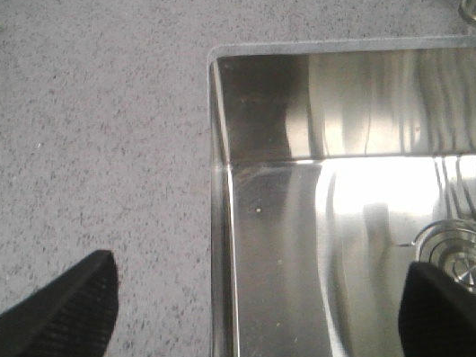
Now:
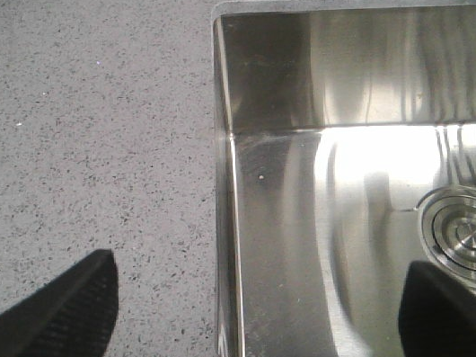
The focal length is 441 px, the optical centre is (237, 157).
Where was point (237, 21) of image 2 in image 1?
[233, 62]
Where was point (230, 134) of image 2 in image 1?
[227, 165]
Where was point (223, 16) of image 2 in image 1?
[219, 58]
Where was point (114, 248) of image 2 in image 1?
hidden
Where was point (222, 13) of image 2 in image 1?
[218, 56]
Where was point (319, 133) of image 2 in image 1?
[319, 164]
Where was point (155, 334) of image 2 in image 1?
out of view
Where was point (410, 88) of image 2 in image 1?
[409, 122]
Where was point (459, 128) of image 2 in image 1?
[457, 159]
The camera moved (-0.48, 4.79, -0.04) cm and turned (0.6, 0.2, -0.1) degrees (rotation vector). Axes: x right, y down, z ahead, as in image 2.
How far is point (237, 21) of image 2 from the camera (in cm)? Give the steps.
Match in image 1: (233, 62)
Lens distortion: small
Corrected for the turn = (233, 62) rotated by (-0.6, -0.2, 0.1) degrees = (232, 67)
Parallax in y = 67 - 21 = 46 px
Pixels from centre = 67 - 157 = -90 px
Depth = (focal length × move down - pixels from centre × move ahead) / parallax = (441 × 4.79 - (-90) × (-0.04)) / 46 = (2112.39 - 3.6) / 46 = 2108.79 / 46 = 45.8 cm
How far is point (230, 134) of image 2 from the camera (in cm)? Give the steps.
Match in image 1: (227, 165)
Lens distortion: small
Corrected for the turn = (227, 165) rotated by (-0.6, -0.2, 0.1) degrees = (225, 170)
Parallax in y = 170 - 134 = 36 px
Pixels from centre = 170 - 157 = 13 px
Depth = (focal length × move down - pixels from centre × move ahead) / parallax = (441 × 4.79 - 13 × (-0.04)) / 36 = (2112.39 - (-0.52)) / 36 = 2112.91 / 36 = 58.7 cm
